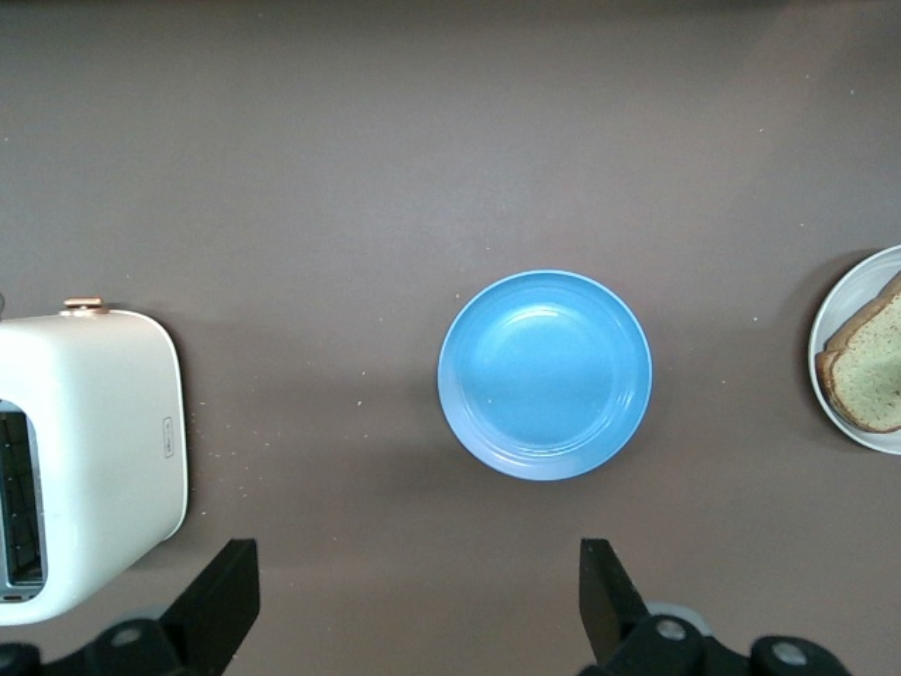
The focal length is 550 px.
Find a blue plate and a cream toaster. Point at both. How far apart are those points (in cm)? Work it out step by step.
Blue plate: pixel (545, 355), depth ~ 52.1 cm
Cream toaster: pixel (92, 418), depth ~ 40.3 cm
Offset in the image plane ~ 35.9 cm
Depth offset = 52.1 - 40.3 = 11.8 cm
Total distance = sqrt(offset in the image plane**2 + depth offset**2) = sqrt(35.9**2 + 11.8**2) = 37.8 cm
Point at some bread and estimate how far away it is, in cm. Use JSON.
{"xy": [859, 365], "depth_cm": 49.9}
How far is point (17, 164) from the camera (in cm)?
52.0
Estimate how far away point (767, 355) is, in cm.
52.4
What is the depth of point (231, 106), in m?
0.511
